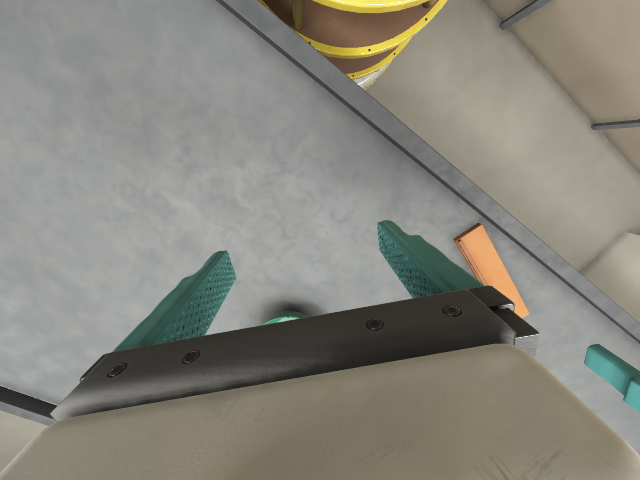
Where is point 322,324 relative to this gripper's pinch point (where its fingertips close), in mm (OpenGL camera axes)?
(12, -16, 115)

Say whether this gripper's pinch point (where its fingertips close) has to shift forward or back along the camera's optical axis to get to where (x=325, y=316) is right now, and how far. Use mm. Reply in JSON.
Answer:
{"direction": "back", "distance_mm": 112}

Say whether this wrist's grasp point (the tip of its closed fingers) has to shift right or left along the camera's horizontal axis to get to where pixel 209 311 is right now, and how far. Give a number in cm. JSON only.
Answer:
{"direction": "left", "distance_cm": 5.1}

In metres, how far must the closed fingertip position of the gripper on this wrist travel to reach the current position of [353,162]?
0.327

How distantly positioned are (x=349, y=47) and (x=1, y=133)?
699 millimetres

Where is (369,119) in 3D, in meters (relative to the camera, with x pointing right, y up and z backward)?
(0.082, 0.201, -0.414)

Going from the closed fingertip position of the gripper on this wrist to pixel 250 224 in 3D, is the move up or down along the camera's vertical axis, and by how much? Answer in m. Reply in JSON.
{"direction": "up", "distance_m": 0.039}

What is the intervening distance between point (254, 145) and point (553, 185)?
1.775 m

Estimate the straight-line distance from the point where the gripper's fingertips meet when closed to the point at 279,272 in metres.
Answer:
0.364

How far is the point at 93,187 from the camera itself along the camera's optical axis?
0.459m

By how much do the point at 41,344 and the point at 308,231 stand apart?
0.669 metres

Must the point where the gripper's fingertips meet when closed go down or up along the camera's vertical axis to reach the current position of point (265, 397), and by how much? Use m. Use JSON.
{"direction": "down", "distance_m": 0.024}

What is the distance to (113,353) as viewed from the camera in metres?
0.075

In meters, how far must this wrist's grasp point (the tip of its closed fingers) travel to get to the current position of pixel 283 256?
0.345

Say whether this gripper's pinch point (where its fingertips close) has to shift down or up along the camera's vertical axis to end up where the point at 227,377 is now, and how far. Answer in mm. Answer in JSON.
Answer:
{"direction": "down", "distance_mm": 24}

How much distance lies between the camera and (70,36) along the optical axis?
38.2 cm

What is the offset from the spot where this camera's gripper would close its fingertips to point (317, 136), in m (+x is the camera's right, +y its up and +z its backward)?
(0.007, 0.194, -0.261)

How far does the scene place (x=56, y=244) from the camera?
1.614ft

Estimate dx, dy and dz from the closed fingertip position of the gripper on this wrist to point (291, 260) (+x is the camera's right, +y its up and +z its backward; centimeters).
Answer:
(-4.9, -3.5, -34.2)

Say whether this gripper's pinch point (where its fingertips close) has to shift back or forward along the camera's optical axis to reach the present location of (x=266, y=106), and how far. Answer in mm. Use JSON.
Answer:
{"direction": "forward", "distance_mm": 241}
